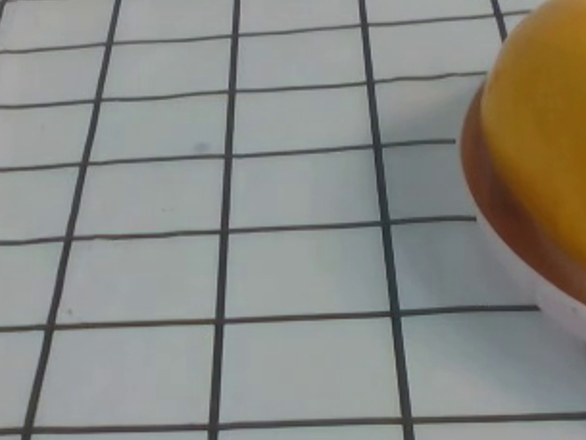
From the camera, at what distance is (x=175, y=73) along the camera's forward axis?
43.4cm

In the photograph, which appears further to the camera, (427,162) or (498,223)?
(427,162)

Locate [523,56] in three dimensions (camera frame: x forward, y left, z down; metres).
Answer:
(0.327, -0.061, -0.043)

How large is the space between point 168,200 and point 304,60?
92 millimetres

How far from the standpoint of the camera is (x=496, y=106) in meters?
0.332

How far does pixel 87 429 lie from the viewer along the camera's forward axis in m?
0.293

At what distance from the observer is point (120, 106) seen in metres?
0.418

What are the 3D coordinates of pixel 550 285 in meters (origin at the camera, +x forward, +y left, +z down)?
(0.290, -0.062, 0.016)

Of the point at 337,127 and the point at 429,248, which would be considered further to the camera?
the point at 337,127

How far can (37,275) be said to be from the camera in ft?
1.134

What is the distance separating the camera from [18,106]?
1.394 feet

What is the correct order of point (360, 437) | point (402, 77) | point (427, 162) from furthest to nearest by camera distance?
point (402, 77) > point (427, 162) > point (360, 437)

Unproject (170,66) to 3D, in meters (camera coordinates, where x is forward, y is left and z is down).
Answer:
(0.439, 0.046, -0.058)

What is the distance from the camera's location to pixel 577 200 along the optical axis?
0.296m

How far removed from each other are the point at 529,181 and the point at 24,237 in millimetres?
154

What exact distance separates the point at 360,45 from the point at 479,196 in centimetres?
12.6

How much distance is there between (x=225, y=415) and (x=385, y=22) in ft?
0.672

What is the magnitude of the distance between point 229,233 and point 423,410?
9.3 centimetres

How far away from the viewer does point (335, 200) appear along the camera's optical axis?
36.3 cm

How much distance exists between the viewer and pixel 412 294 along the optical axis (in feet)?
1.068

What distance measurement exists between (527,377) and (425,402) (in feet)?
0.087

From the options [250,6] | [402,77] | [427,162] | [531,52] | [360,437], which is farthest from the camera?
[250,6]

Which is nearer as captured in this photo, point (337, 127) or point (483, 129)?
point (483, 129)
